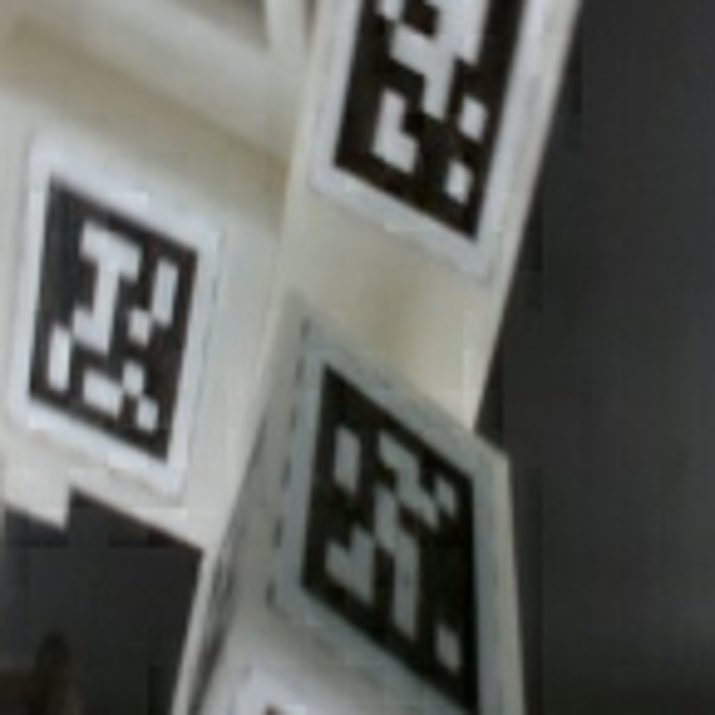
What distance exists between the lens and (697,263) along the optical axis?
0.21 m

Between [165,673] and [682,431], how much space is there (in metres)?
0.16

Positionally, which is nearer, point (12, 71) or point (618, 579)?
point (12, 71)

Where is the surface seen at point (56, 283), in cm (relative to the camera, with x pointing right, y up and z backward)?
(-4.4, 0.6, -11.3)

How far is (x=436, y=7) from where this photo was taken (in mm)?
102

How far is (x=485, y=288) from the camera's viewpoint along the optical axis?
0.370 feet

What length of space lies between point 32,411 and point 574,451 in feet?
0.51

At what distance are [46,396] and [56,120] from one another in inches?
0.97

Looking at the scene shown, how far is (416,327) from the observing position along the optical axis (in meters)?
0.11

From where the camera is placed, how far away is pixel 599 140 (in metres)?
0.20

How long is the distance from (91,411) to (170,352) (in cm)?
1.4

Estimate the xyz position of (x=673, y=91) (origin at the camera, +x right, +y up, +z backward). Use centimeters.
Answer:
(8.1, 3.8, -19.9)

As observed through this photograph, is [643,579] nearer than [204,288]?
No

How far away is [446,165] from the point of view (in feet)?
0.35

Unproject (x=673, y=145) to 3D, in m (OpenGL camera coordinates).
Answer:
(0.082, 0.031, -0.203)

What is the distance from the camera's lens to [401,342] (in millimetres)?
115

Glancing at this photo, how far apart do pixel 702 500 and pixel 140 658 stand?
0.562 feet

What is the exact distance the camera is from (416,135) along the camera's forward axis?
4.21 inches

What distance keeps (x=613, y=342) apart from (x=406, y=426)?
0.14 metres

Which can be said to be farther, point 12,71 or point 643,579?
point 643,579

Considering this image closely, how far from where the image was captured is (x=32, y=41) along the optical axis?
111 millimetres
